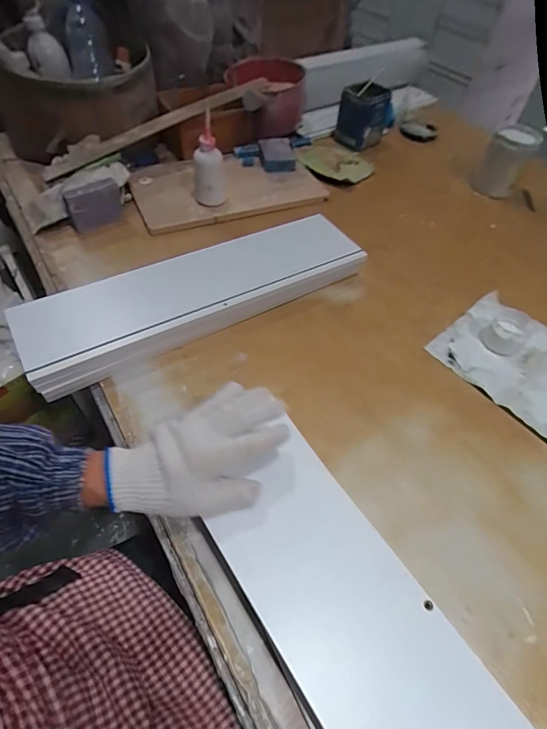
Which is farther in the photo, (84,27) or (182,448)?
(84,27)

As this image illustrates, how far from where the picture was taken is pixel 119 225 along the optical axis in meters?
0.79

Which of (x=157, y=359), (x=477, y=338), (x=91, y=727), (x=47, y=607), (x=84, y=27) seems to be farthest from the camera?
(x=84, y=27)

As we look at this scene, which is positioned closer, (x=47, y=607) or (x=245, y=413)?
(x=245, y=413)

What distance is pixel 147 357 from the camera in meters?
0.58

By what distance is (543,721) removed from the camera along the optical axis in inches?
13.23

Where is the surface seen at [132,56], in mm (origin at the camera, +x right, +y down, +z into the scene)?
(-312, -678, 917)

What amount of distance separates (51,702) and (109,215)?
2.487ft

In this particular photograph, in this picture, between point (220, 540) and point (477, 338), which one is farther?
point (477, 338)

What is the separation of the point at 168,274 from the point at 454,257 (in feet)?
1.76

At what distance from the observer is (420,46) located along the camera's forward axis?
1200 mm

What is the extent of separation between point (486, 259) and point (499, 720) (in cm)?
71.5

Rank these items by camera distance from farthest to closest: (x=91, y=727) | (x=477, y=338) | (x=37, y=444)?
1. (x=477, y=338)
2. (x=91, y=727)
3. (x=37, y=444)

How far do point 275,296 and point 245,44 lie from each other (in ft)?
2.47

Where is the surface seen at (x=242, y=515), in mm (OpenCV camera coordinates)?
(-32, 156, 387)

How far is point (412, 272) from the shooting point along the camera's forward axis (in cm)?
72.7

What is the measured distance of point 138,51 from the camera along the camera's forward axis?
2.961 ft

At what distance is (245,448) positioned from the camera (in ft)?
1.18

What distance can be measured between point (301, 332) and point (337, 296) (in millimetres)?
112

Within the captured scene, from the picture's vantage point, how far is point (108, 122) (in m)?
0.85

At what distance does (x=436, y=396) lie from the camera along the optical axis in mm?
558

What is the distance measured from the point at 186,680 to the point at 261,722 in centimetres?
14.9

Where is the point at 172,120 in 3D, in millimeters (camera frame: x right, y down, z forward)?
(-209, -503, 848)
